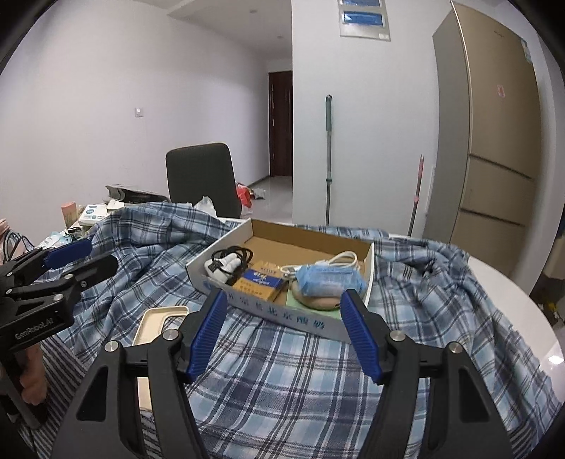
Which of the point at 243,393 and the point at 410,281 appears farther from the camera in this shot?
the point at 410,281

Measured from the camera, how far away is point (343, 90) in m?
1.085

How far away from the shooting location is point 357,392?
0.163m

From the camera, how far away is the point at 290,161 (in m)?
4.021

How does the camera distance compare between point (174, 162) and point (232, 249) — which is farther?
point (174, 162)

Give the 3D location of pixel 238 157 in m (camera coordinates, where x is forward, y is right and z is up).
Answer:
(3.073, -0.650, 1.181)

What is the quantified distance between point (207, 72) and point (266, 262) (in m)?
2.672

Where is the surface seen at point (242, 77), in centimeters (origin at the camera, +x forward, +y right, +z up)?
(262.7, -59.4, 241.3)

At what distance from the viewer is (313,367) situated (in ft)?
0.646

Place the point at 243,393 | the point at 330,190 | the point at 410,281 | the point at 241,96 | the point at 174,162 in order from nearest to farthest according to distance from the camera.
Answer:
the point at 243,393, the point at 410,281, the point at 174,162, the point at 330,190, the point at 241,96

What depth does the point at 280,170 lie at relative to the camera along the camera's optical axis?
13.698 ft

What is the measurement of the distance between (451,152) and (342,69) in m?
0.815

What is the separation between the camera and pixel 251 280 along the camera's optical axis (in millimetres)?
297

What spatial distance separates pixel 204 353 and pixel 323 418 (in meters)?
0.147

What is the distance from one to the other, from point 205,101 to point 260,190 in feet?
5.374

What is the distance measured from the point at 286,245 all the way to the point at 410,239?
249 mm

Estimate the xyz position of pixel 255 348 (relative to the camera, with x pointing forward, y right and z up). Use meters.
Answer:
(0.219, -0.029, -0.126)

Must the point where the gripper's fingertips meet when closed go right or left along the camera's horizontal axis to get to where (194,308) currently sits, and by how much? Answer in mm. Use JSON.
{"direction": "left", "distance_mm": 117}

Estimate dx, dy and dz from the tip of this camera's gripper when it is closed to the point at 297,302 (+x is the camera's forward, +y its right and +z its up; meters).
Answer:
(0.142, 0.020, -0.050)

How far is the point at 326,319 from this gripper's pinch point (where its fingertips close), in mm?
110

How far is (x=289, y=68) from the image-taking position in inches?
124.76

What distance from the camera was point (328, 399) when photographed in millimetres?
160

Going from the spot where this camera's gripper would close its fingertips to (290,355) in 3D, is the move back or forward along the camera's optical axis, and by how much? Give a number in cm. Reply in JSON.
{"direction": "forward", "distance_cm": 8.3}

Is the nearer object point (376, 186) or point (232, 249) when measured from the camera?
point (232, 249)

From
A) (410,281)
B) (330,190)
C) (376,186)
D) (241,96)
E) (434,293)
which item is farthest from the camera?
(241,96)

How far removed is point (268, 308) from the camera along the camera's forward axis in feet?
0.797

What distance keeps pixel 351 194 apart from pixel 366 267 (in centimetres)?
112.8
